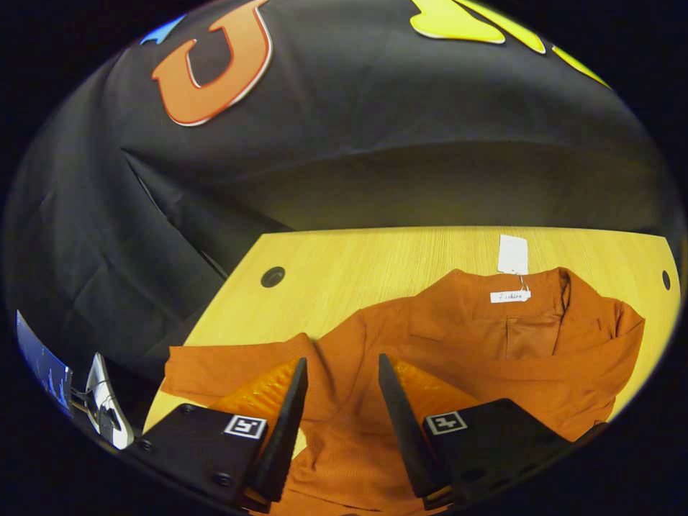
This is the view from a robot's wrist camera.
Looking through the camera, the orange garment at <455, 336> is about 220 mm away.
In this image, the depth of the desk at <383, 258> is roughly 363 mm.
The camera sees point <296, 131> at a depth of 274 mm.
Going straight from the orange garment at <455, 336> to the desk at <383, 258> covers 183 mm.
